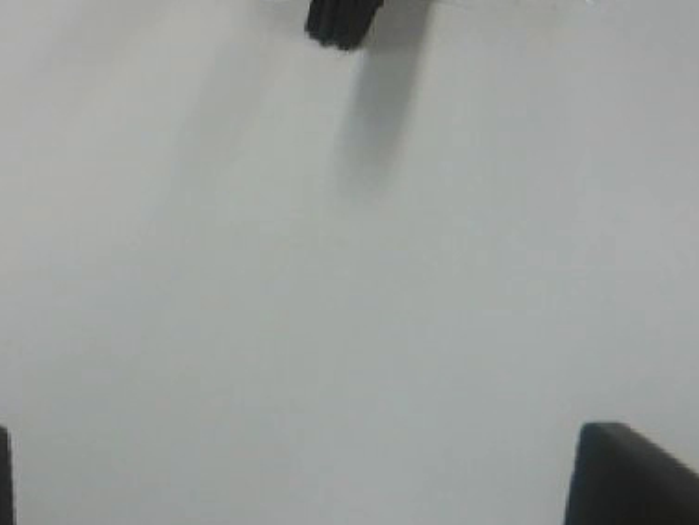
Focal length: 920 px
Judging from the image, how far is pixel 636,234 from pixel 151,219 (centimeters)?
23.4 cm

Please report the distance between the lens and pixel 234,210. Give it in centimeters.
45.2 cm

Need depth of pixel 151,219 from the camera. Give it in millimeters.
446 mm

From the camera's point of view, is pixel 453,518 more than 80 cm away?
no

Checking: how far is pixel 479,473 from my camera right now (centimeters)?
37.5 cm

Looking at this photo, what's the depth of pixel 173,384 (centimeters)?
39.2 cm

